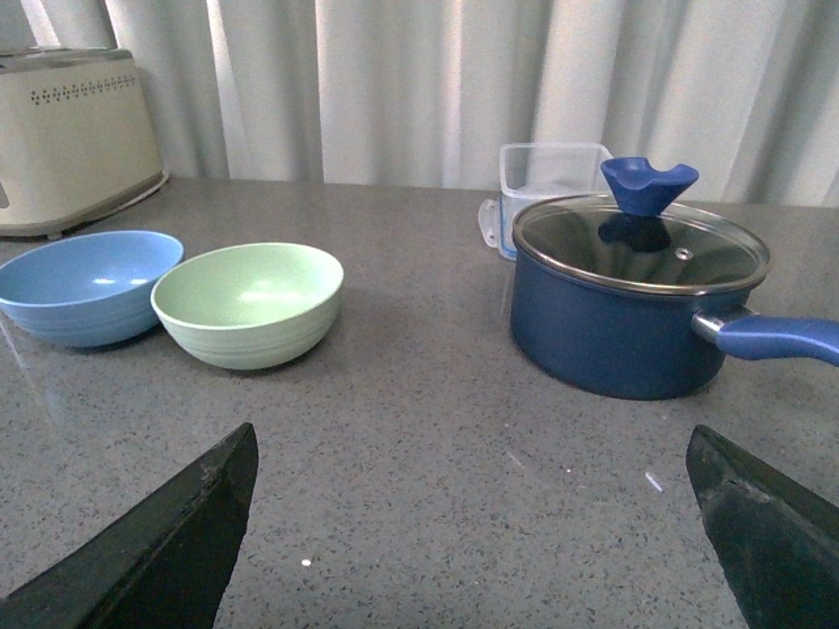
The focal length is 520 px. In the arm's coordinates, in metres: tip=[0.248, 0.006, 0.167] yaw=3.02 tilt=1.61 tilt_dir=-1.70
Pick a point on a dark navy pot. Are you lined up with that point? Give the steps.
Dark navy pot: pixel (628, 300)
Going straight down, the gripper lands: below the image
Gap right in the image ≈ 0.115 m
Gap up in the image ≈ 0.204 m
Image right, in the arm's axes = (cos(yaw), sin(yaw)) = (cos(3.02), sin(3.02)) = (-0.993, 0.121)
Image up, in the arm's axes = (-sin(yaw), cos(yaw)) = (-0.121, -0.993)
Move = gap right · image right + gap up · image up = 0.115 · (-0.993, 0.121) + 0.204 · (-0.121, -0.993) = (-0.139, -0.189) m
Goal = tip + move = (0.248, 0.006) + (-0.139, -0.189) = (0.109, -0.183) m
Distance to move = √((-0.139)² + (-0.189)²) = 0.235 m
Lined up (within 0.02 m)? 0.235 ≥ 0.02, so no
